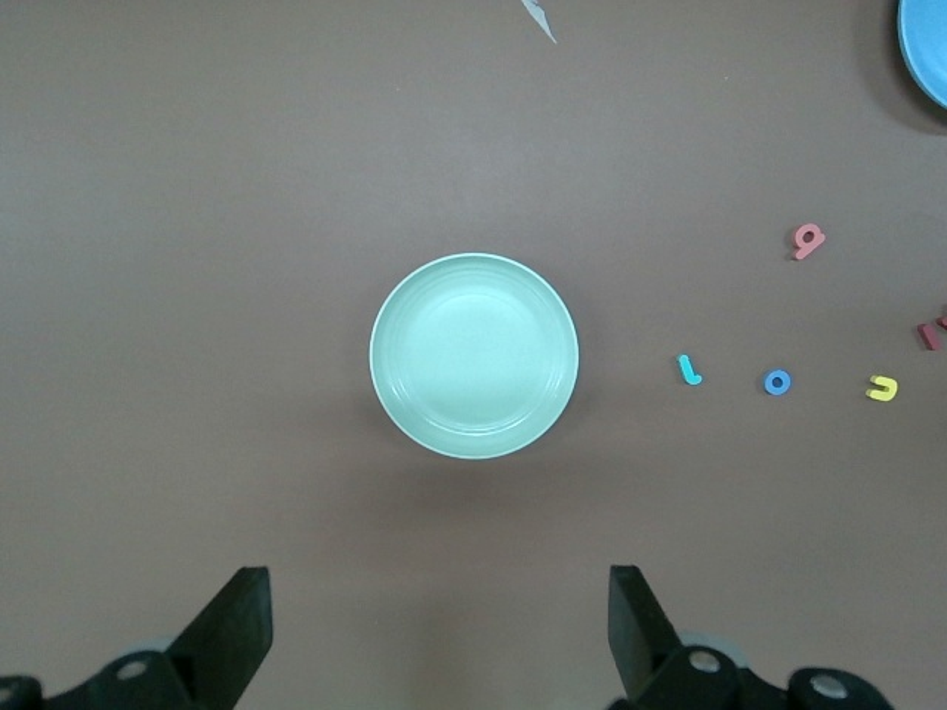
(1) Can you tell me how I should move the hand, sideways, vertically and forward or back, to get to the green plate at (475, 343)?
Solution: Travel 7 millimeters to the right, 44 millimeters up and 403 millimeters forward.
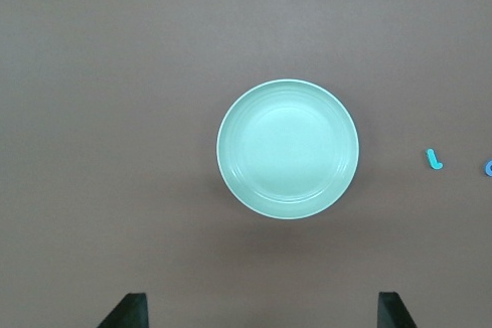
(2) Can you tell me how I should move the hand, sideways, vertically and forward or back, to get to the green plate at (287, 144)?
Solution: Travel 7 millimeters to the right, 40 millimeters up and 404 millimeters forward.
